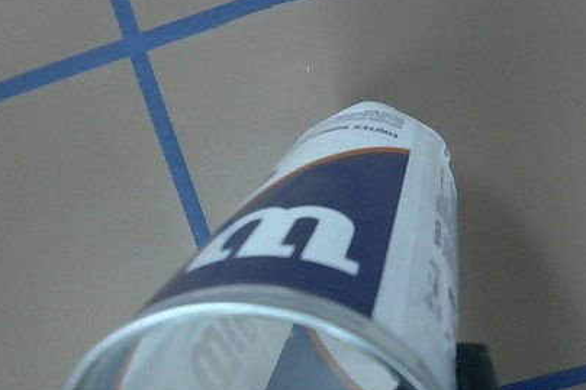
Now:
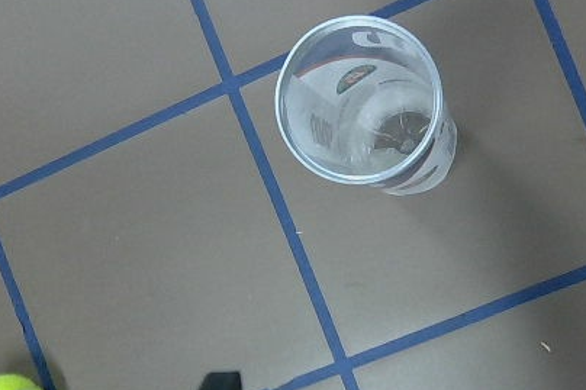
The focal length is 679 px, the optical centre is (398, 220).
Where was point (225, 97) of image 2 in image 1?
[126, 62]
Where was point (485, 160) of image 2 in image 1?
[496, 200]
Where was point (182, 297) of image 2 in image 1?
[57, 338]
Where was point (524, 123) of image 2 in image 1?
[558, 155]
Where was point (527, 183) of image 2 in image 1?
[550, 239]
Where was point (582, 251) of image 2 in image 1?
out of view
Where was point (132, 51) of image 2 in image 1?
out of view
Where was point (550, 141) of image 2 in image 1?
out of view
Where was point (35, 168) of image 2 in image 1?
out of view
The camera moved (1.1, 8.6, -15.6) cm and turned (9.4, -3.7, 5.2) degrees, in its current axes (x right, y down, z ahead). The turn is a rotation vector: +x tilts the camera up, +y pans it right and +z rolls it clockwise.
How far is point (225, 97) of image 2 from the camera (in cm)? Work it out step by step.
Same point in image 1: (126, 62)
Lens distortion: small
With the camera's turn undone = (126, 62) rotated by (-9.4, 3.7, -5.2) degrees = (173, 200)
Shift in y = 200 − 97 = 103 px
Pixels from centre = 200 − 220 = -20 px
Depth = (focal length × move down − pixels from centre × move ahead) / shift = (679 × 8.6 − (-20) × (-15.6)) / 103 = (5839.4 − 312) / 103 = 5527.4 / 103 = 53.7 cm
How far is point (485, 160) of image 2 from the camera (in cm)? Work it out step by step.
Same point in image 1: (496, 200)
Lens distortion: small
With the camera's turn undone = (496, 200) rotated by (-9.4, 3.7, -5.2) degrees = (545, 301)
Shift in y = 301 − 160 = 141 px
Pixels from centre = 301 − 220 = 81 px
Depth = (focal length × move down − pixels from centre × move ahead) / shift = (679 × 8.6 − 81 × (-15.6)) / 141 = (5839.4 − (-1263.6)) / 141 = 7103 / 141 = 50.4 cm
